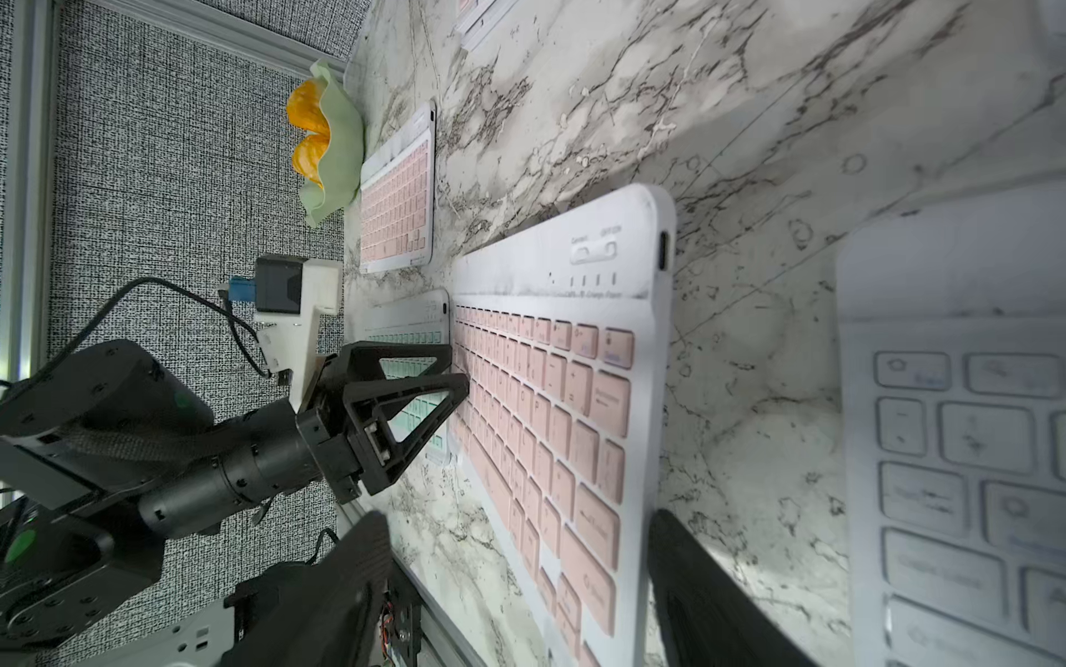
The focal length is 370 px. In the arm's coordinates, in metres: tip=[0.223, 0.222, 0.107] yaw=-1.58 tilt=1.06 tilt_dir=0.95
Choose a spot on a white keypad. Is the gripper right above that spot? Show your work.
White keypad: pixel (901, 413)
Where the gripper would land: (591, 513)
Offset right in the picture: about 0.054 m
Offset up in the picture: about 0.028 m
Picture right, in the arm's axes = (cos(yaw), sin(yaw)) = (cos(-1.58), sin(-1.58)) = (-0.009, -1.000)
Picture up, in the arm's axes = (-sin(yaw), cos(yaw)) = (1.000, -0.009)
Move = offset right * picture right + offset up * picture up = 0.054 * (-0.009, -1.000) + 0.028 * (1.000, -0.009) = (0.028, -0.054) m
Goal = tip + move = (0.223, 0.222) + (0.028, -0.054) = (0.251, 0.168) m
Distance to move = sqrt(0.028^2 + (-0.054)^2) = 0.061 m
Lined up (within 0.02 m)? 0.061 >= 0.02, so no
